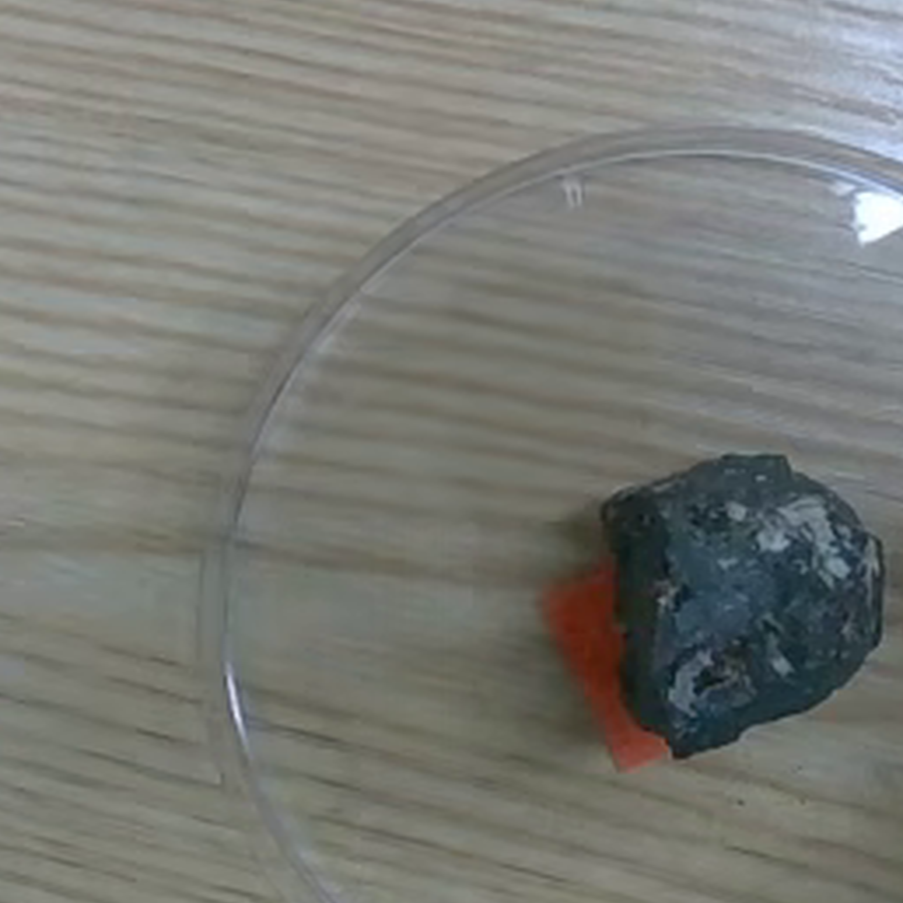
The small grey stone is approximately 2.5cm in width.
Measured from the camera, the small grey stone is 12.0cm away.
